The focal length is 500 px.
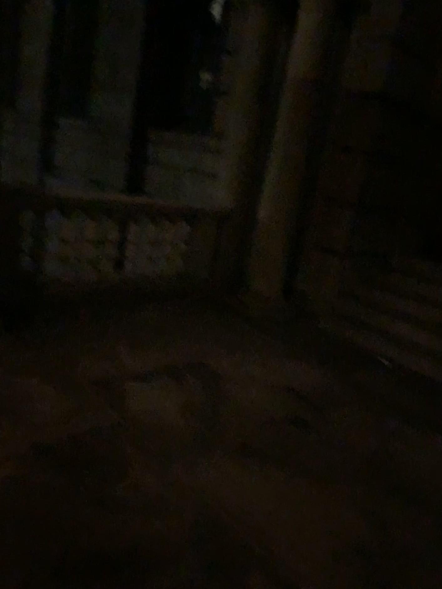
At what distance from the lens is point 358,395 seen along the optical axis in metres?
3.66

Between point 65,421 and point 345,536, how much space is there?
152 cm

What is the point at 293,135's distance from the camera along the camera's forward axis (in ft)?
15.6

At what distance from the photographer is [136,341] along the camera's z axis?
3.96 meters

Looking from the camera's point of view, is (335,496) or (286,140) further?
(286,140)

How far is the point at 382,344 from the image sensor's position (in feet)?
15.2

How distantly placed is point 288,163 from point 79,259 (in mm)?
2173

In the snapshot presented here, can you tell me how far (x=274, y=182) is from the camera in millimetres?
4871

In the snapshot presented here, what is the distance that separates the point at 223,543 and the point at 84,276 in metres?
3.02

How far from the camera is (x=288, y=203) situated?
4.88 metres

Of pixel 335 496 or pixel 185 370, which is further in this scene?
pixel 185 370

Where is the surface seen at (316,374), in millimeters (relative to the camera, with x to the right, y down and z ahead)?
(756, 634, 3934)

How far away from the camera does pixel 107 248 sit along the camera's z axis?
4.62 meters

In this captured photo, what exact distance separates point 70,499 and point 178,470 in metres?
0.54

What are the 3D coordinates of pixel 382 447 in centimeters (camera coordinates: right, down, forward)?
(97, 92, 301)

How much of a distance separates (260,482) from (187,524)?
0.50m

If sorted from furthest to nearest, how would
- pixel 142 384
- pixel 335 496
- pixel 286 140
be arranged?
pixel 286 140 → pixel 142 384 → pixel 335 496

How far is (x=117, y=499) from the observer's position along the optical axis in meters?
2.17

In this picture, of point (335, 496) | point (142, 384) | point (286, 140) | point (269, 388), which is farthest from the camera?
point (286, 140)

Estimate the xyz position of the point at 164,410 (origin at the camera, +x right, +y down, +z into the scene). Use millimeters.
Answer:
(-341, 694, 2996)

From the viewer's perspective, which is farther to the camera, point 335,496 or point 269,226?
point 269,226

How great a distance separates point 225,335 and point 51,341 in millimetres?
1526

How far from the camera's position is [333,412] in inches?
132
